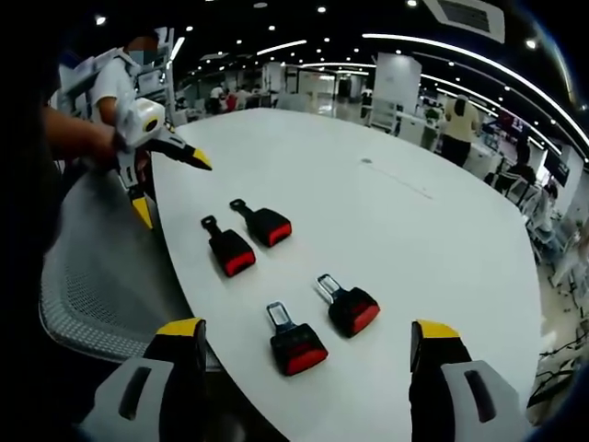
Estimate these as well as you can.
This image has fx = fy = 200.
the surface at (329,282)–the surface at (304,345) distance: 4.1 in
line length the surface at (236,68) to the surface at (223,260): 245.8 in
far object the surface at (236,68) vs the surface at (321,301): The surface at (236,68)
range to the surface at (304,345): 7.1 in
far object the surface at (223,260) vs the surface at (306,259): The surface at (306,259)
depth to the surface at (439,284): 10.4 in
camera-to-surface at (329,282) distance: 10.5 in
